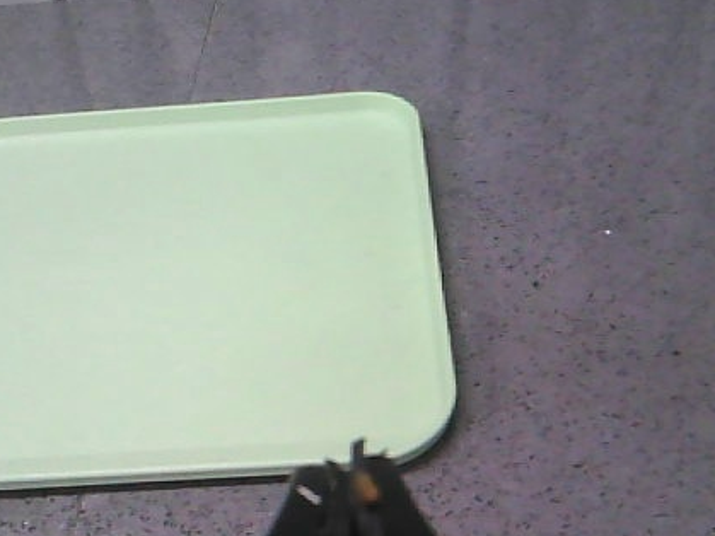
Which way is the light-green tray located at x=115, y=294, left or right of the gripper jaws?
Confirmed: left.
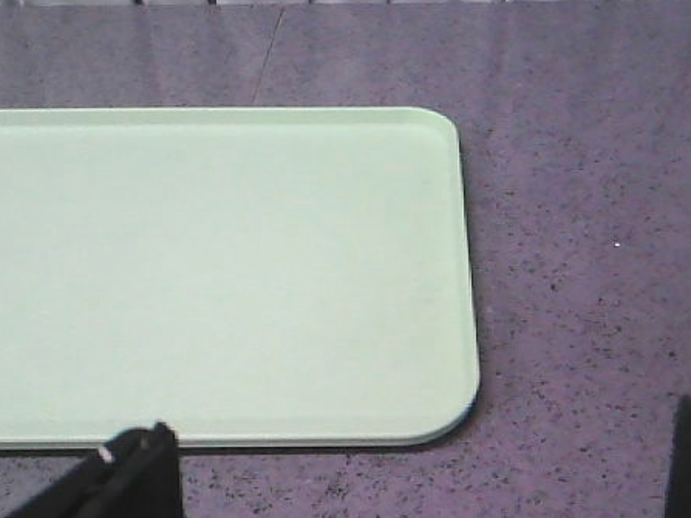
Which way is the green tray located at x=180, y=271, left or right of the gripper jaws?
Confirmed: left.
